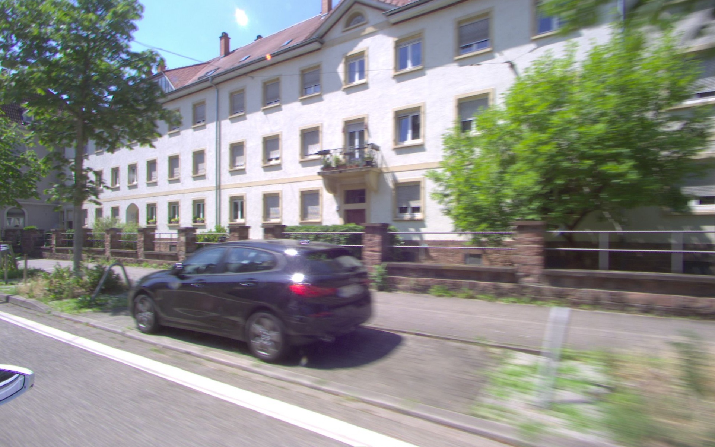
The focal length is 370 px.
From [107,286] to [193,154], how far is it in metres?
15.9

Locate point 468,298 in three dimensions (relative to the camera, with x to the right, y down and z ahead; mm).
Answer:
(2362, 1408, 7815)

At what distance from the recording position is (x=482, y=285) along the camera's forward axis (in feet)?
25.4

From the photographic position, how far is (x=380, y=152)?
16.0 metres

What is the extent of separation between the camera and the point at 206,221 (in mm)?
22631

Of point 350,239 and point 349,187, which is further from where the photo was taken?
point 349,187

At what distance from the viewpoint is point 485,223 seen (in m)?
9.73

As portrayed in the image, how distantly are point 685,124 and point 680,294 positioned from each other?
5.52 meters

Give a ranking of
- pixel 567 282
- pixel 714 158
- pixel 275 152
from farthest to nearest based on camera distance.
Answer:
pixel 275 152, pixel 714 158, pixel 567 282

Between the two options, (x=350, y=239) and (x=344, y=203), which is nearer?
(x=350, y=239)

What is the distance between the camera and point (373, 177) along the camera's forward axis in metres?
15.7

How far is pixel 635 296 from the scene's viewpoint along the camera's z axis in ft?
20.9

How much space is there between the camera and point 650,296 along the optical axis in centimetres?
625

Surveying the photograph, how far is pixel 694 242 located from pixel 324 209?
13.5 m

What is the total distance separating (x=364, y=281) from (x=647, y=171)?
7.30 metres

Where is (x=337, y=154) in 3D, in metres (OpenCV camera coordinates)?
(-0.95, -3.43, 17.26)

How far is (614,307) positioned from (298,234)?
803 centimetres

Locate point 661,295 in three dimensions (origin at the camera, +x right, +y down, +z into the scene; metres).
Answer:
(5.13, 1.06, 6.18)

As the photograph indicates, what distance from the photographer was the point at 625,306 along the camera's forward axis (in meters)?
6.43

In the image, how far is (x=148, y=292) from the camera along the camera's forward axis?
232 inches

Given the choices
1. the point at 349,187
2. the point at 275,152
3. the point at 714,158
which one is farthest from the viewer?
the point at 275,152

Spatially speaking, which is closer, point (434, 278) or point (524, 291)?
point (524, 291)

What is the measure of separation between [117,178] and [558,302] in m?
32.7
